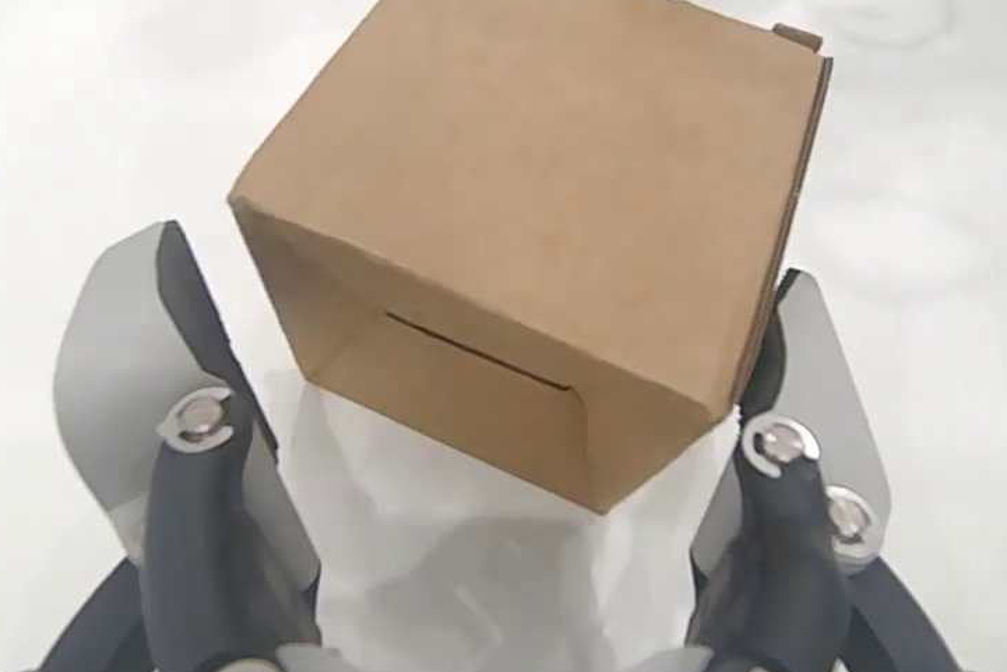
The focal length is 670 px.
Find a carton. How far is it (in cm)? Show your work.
Position in the image: (546, 161)
Endpoints: (299, 99), (768, 304)
Apparent size = sqrt((768 - 299)^2 + (304 - 99)^2) = 512 px
Actual size ≈ 8.0 cm
Depth = focal length * actual size / apparent size = 670 * 8.0 / 512 = 10.5 cm
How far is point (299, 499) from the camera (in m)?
0.151
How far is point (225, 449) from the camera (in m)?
0.082
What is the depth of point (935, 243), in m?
0.206
